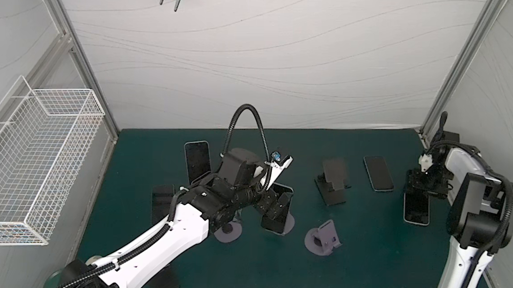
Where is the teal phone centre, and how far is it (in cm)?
(271, 219), 73.2 cm
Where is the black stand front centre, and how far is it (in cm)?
(167, 281), 87.3 cm
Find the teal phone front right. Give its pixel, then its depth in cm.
(379, 171), 111.9 cm
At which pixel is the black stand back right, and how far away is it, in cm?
(332, 186), 99.5 cm
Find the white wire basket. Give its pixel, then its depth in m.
(10, 185), 0.693 m
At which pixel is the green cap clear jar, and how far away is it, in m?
(53, 279), 0.774 m
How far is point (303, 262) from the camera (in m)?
0.935
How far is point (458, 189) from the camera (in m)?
0.639
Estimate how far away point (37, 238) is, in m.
0.588
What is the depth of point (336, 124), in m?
1.224
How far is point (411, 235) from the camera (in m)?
1.006
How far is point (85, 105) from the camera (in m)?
0.740
